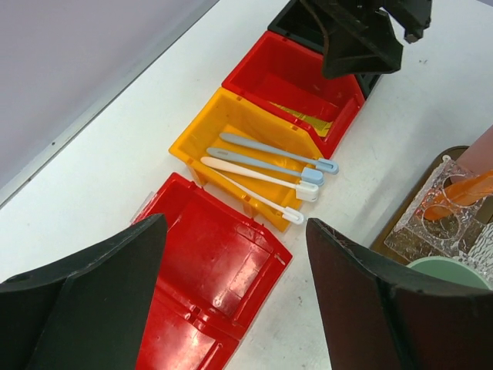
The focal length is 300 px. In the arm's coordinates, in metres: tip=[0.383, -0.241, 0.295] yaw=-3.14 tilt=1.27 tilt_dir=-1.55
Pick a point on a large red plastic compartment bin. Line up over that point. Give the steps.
Large red plastic compartment bin: pixel (280, 72)
Going straight down, the gripper lands at: (253, 278)
Error right in the picture ≈ 0.045 m
Error up in the picture ≈ 0.328 m
Picture right, in the arm's axes = (cos(yaw), sin(yaw)) = (cos(-3.14), sin(-3.14)) = (-1.000, -0.002)
Picture up, in the arm's axes = (-sin(yaw), cos(yaw)) = (0.002, -1.000)
Move = error right × picture right + error up × picture up = 0.045 × (-1.000, -0.002) + 0.328 × (0.002, -1.000) = (-0.044, -0.328) m
Goal = tip + move = (0.383, -0.241) + (-0.044, -0.328) = (0.339, -0.569) m
Length of the move = √((-0.044)² + (-0.328)²) = 0.331 m
Lined up before the move (within 0.02 m)? 0.331 ≥ 0.02, so no
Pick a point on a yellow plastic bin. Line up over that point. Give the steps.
Yellow plastic bin: pixel (228, 113)
Going straight down, the gripper lands at: (253, 278)
Error right in the picture ≈ -0.037 m
Error up in the picture ≈ 0.235 m
Picture right, in the arm's axes = (cos(yaw), sin(yaw)) = (cos(-3.14), sin(-3.14)) = (-1.000, -0.002)
Picture up, in the arm's axes = (-sin(yaw), cos(yaw)) = (0.002, -1.000)
Move = error right × picture right + error up × picture up = -0.037 × (-1.000, -0.002) + 0.235 × (0.002, -1.000) = (0.037, -0.235) m
Goal = tip + move = (0.383, -0.241) + (0.037, -0.235) = (0.420, -0.476) m
Length of the move = √(0.037² + (-0.235)²) = 0.238 m
Lined up before the move (within 0.02 m)? 0.238 ≥ 0.02, so no
